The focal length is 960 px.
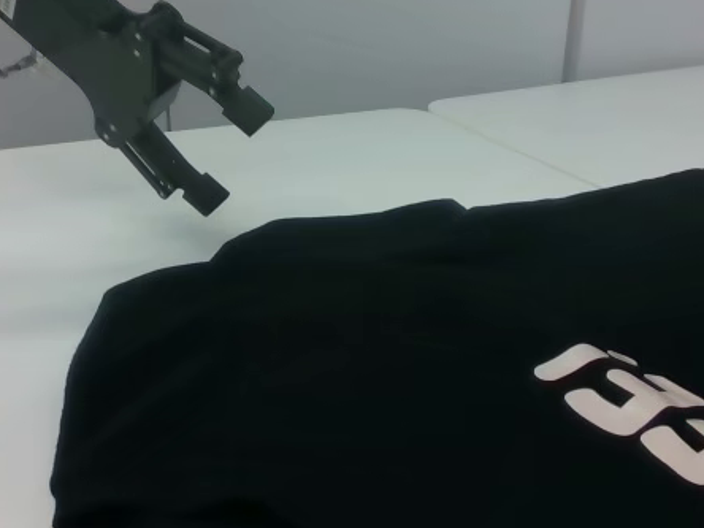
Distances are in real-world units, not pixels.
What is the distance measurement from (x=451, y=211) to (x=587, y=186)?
129mm

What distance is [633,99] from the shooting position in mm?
914

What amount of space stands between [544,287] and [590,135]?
32.8 centimetres

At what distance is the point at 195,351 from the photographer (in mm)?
428

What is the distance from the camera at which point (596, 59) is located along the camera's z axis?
3.317ft

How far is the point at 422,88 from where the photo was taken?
0.972 meters

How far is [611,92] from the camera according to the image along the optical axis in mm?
934

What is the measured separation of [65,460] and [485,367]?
0.183 m

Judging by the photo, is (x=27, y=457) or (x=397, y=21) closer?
(x=27, y=457)

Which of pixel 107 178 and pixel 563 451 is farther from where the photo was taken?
pixel 107 178

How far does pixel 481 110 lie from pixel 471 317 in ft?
1.439

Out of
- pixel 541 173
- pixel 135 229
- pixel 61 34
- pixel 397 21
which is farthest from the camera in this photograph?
pixel 397 21

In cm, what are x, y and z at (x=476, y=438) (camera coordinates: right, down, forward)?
(4.8, 6.8, 37.7)

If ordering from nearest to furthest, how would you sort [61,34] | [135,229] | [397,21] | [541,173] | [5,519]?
1. [5,519]
2. [61,34]
3. [135,229]
4. [541,173]
5. [397,21]

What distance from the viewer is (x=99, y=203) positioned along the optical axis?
625 mm

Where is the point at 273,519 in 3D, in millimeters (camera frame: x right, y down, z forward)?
(-27, 87, 326)

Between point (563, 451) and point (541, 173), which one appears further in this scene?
point (541, 173)

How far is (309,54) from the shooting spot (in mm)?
928

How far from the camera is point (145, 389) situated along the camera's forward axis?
39.8 cm

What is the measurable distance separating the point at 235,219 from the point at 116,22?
178 mm

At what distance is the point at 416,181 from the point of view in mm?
678

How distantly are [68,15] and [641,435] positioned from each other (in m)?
0.314

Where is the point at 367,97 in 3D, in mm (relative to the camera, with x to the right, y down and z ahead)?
(15, -167, 961)
